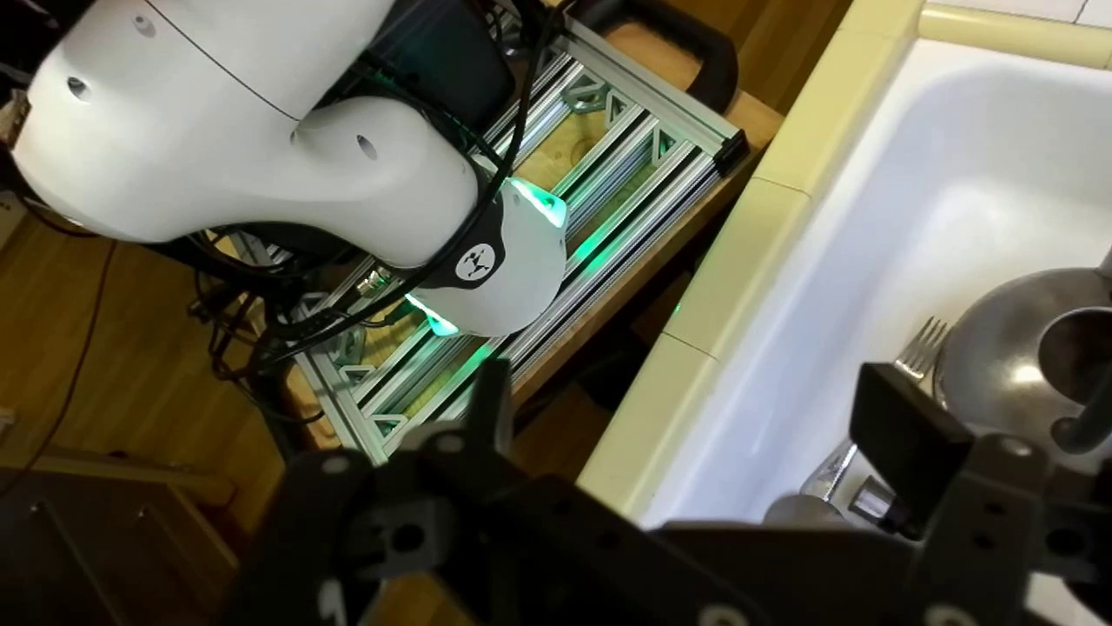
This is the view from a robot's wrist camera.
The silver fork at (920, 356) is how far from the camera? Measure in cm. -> The camera is 60.0 cm from the silver fork at (920, 356).
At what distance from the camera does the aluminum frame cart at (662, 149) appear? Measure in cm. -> Estimated at 60.2 cm.
